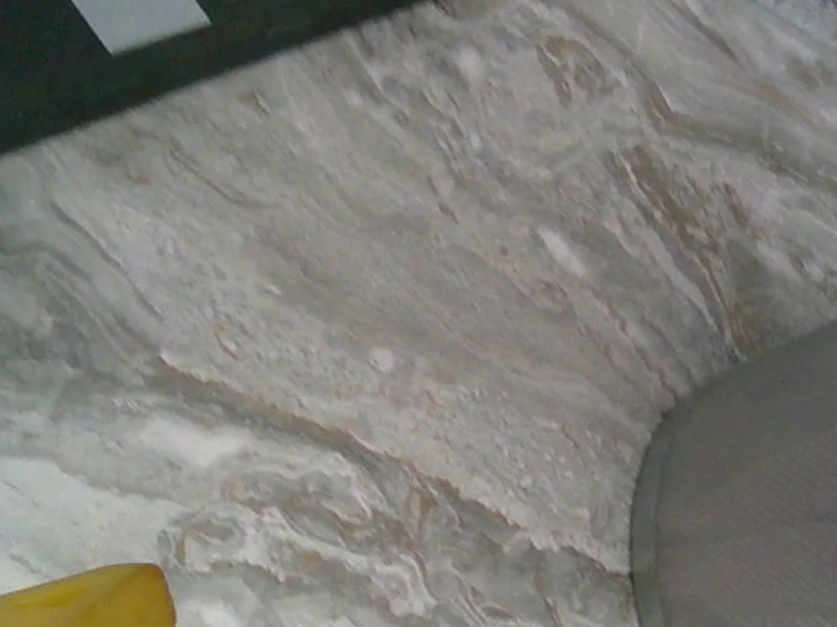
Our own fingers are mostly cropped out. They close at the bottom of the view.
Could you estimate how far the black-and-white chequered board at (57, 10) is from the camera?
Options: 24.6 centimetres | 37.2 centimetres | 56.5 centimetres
24.6 centimetres
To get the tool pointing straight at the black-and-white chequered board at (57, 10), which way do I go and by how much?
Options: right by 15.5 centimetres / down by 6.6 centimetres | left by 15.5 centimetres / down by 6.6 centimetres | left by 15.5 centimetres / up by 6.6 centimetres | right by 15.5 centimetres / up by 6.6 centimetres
left by 15.5 centimetres / up by 6.6 centimetres
